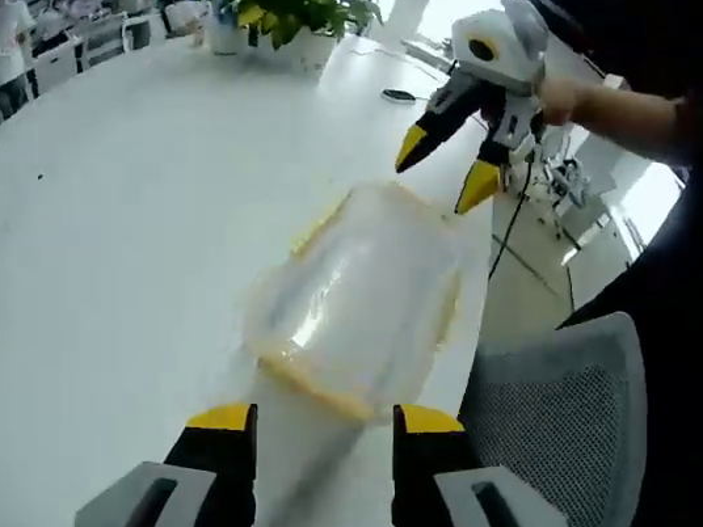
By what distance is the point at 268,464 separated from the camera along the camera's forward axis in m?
0.147

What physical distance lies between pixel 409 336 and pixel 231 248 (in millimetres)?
181

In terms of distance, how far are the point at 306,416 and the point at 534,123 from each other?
304 mm

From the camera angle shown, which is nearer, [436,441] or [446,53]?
[436,441]

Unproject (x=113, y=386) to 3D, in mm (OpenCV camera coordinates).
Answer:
(-172, 89, 132)

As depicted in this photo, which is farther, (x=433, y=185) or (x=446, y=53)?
(x=446, y=53)

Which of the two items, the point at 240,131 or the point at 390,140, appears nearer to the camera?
the point at 240,131

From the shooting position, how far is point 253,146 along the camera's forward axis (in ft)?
1.072

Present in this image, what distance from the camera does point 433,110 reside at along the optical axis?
8.85 inches

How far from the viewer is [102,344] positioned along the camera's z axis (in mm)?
144

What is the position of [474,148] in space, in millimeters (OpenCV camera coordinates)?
(308, -285, 602)

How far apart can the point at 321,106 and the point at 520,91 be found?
0.371 meters

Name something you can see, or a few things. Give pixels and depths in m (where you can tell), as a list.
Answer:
- clear plastic container (358, 296)
- grey mesh chair (555, 425)
- computer mouse (395, 92): 0.617 m
- white table (95, 241): 0.183 m

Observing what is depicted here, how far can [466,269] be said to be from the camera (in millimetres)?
328

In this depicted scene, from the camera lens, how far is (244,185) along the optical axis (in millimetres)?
282

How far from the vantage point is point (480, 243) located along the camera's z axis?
372mm

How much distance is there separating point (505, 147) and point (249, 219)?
24.1 centimetres

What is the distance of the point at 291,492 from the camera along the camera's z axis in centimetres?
14.0
